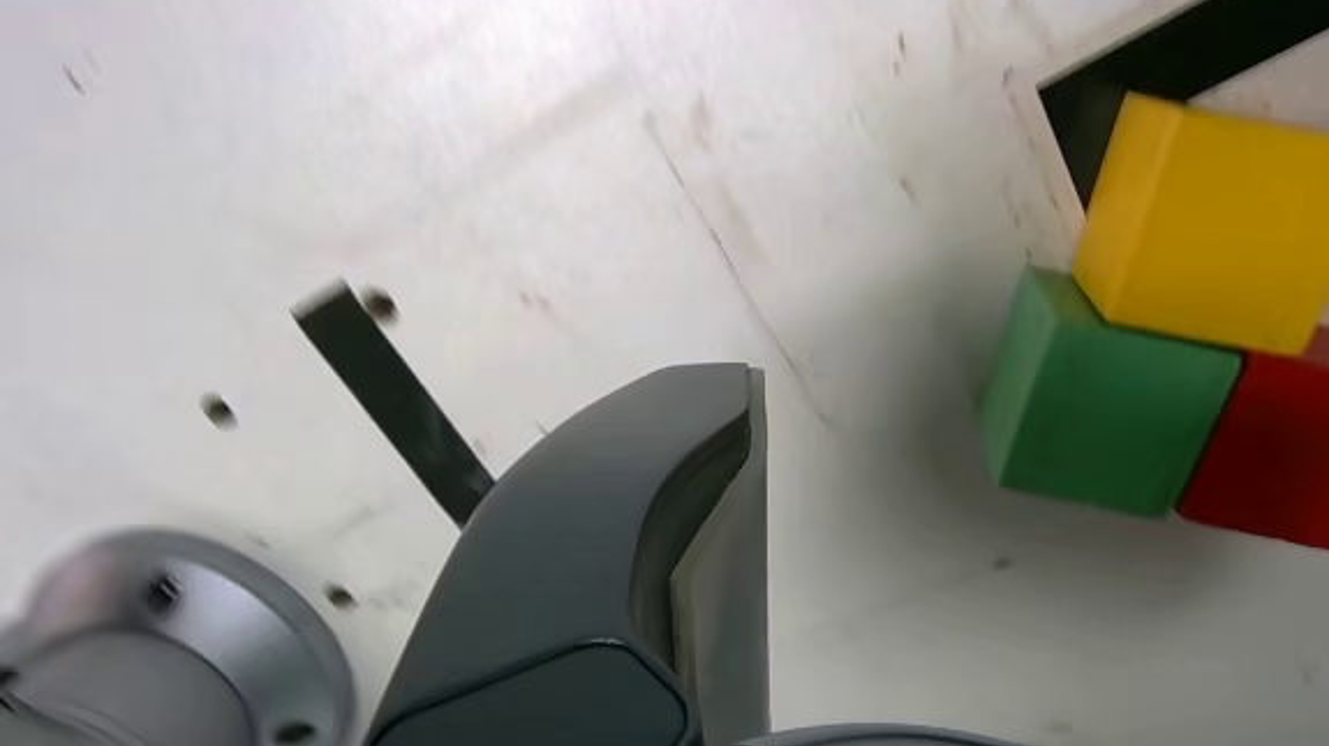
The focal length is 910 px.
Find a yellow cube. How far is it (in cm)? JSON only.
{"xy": [1226, 222], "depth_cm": 17.3}
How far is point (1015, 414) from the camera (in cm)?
19.9
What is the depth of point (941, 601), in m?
0.27
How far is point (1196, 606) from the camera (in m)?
0.25
